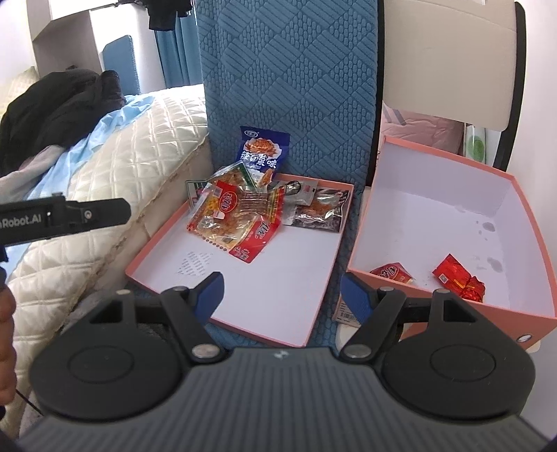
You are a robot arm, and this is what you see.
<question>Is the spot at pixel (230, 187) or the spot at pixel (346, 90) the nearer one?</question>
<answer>It looks like the spot at pixel (346, 90) is nearer.</answer>
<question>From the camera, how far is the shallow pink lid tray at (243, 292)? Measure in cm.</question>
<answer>The shallow pink lid tray at (243, 292) sits about 37.5 cm away.</answer>
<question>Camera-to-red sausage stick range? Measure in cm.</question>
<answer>I'd need a view that shows the red sausage stick, and this one doesn't.</answer>
